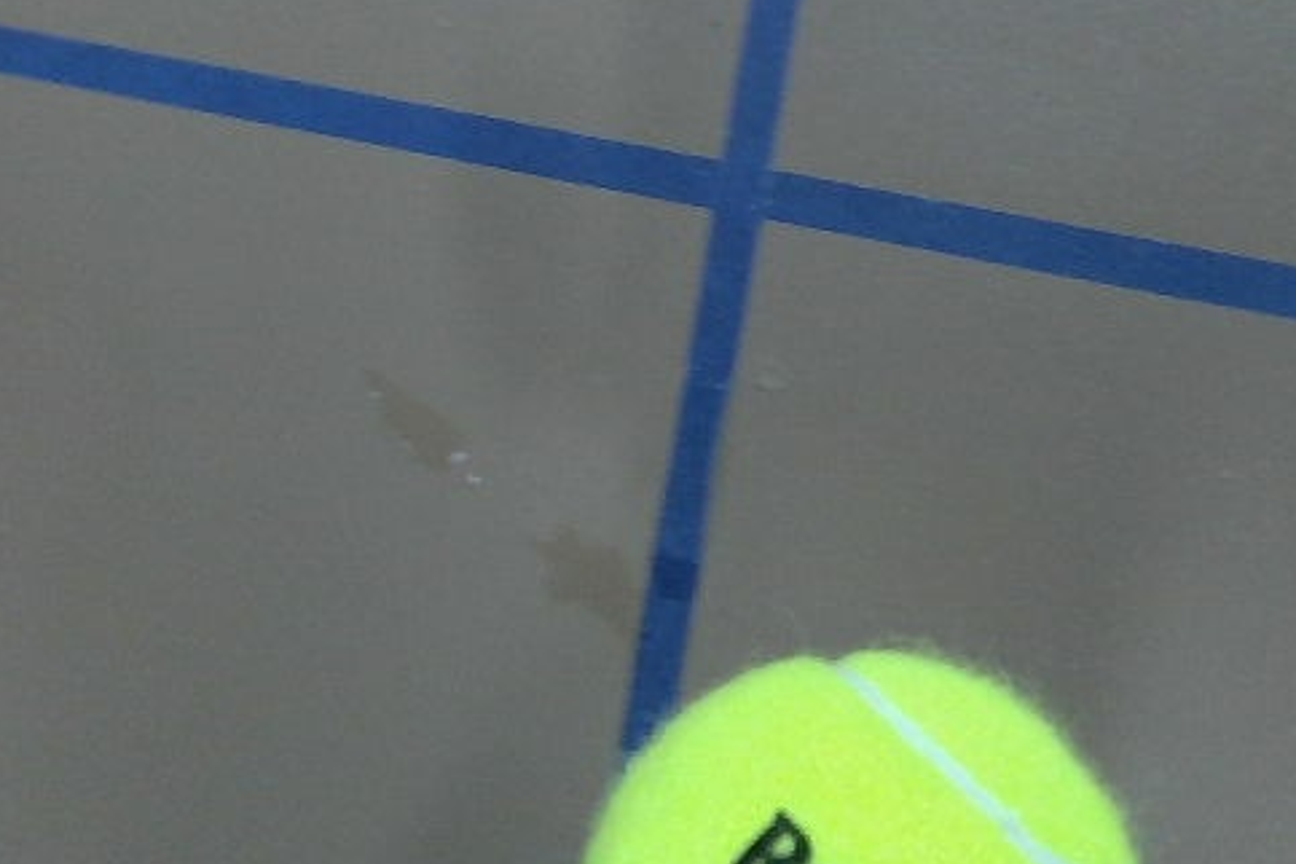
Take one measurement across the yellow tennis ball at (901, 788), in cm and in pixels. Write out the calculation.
True size ≈ 5.3 cm
Edge pixels: (618, 788), (1101, 788)
Size in the image = 1101 − 618 = 483 px
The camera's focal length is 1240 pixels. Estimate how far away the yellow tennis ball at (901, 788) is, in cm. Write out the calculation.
Depth = focal length × true size ÷ size in the image = 1240 × 5.3 ÷ 483 = 13.6 cm
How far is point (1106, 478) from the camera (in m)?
0.231
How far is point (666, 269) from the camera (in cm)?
23.8
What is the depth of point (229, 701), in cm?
24.8
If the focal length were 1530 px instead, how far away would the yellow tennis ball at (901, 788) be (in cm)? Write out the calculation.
Depth = focal length × true size ÷ size in the image = 1530 × 5.3 ÷ 483 = 16.8 cm
